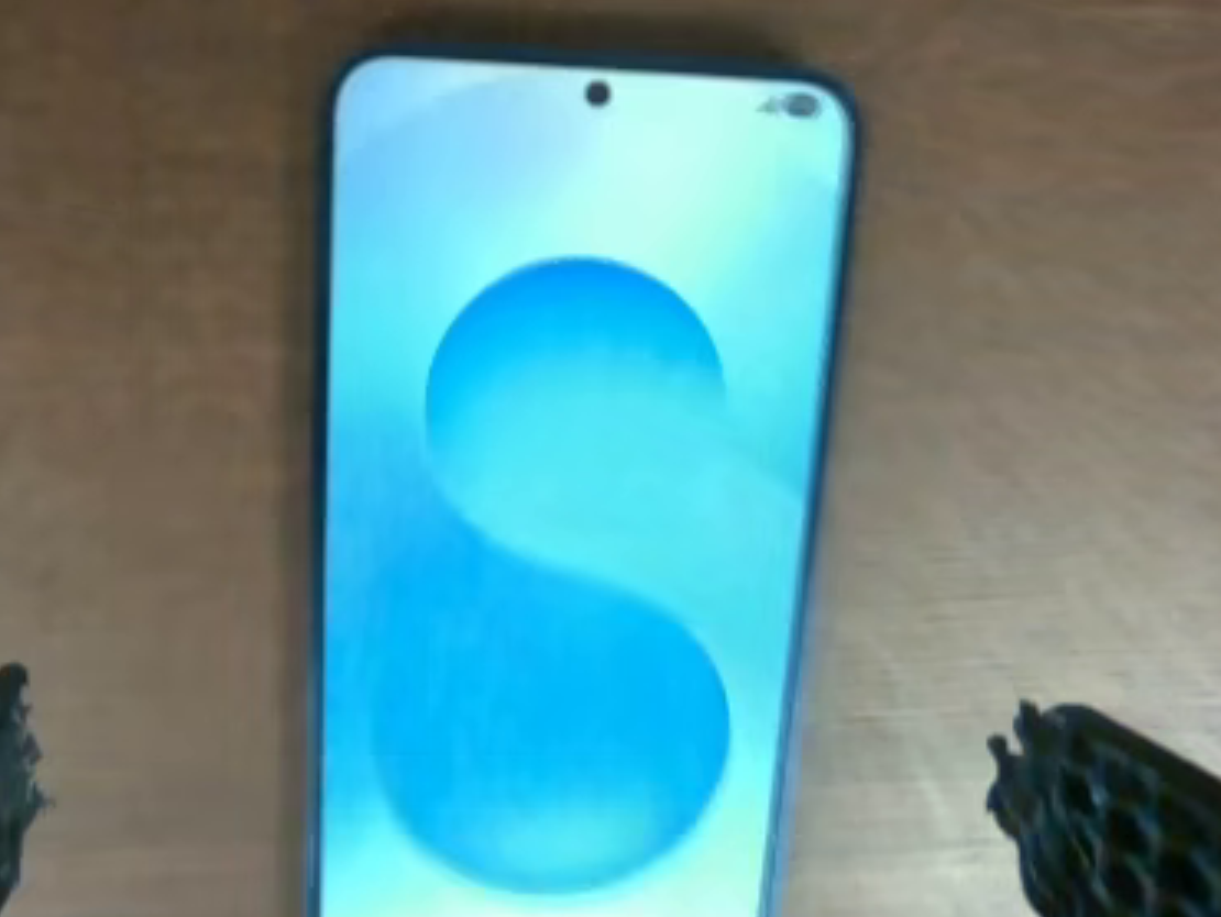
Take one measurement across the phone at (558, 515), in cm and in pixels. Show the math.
Physical size: about 7.3 cm
Opposite edges: (322, 507), (813, 525)
Size in pixels = sqrt((813 - 322)^2 + (525 - 507)^2) = 491 px
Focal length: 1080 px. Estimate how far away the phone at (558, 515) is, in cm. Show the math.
Distance from the camera = focal length * physical size / size in pixels = 1080 * 7.3 / 491 = 16.1 cm
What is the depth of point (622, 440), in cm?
15.7
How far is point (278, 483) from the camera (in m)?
0.16
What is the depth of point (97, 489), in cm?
16.2
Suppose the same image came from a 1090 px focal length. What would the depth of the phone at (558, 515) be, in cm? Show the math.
Distance from the camera = focal length * physical size / size in pixels = 1090 * 7.3 / 491 = 16.2 cm
